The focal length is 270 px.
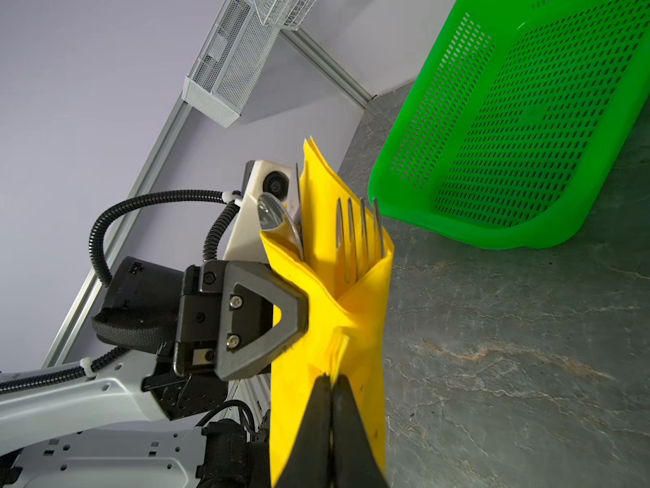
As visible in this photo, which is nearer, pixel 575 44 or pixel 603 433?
pixel 603 433

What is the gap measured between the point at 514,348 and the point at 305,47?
740mm

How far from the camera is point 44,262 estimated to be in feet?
1.749

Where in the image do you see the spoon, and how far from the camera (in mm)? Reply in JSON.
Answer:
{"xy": [277, 220], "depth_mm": 145}

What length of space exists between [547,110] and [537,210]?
126 millimetres

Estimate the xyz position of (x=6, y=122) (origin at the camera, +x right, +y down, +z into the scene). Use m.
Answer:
(-0.563, -0.202, 0.490)

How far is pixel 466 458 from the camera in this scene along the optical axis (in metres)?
0.268

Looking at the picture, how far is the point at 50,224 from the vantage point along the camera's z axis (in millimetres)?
531

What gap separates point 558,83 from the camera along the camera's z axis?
0.318 meters

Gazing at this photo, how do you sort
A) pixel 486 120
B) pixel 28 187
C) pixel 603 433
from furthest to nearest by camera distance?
pixel 28 187, pixel 486 120, pixel 603 433

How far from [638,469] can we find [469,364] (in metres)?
0.126

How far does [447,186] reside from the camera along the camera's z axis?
0.404m

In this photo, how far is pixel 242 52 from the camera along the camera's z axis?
486mm

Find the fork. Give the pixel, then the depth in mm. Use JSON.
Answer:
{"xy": [352, 229], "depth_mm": 115}

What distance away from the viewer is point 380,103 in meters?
0.687

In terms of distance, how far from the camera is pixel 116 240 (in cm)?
56.7

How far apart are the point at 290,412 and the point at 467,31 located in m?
0.509

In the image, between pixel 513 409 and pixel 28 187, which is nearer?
pixel 513 409

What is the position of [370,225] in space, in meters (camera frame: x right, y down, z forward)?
(0.020, -0.007, 0.117)
